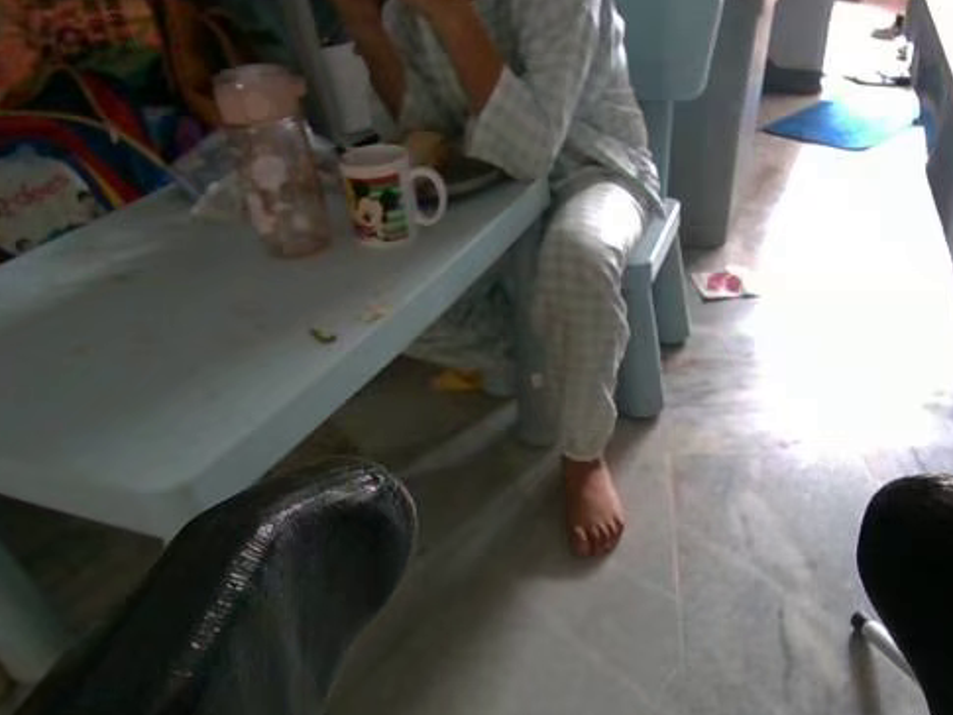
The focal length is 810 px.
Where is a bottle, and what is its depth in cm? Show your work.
Location: (258, 97)
Endpoints: (239, 169), (311, 150)
Apparent size = √((311 - 239)² + (169 - 150)²) = 74 px
True size ≈ 7.9 cm
Depth = focal length × true size / apparent size = 810 × 7.9 / 74 = 86.5 cm
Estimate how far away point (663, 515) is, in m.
1.247
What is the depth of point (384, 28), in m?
1.016
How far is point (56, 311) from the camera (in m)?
0.851
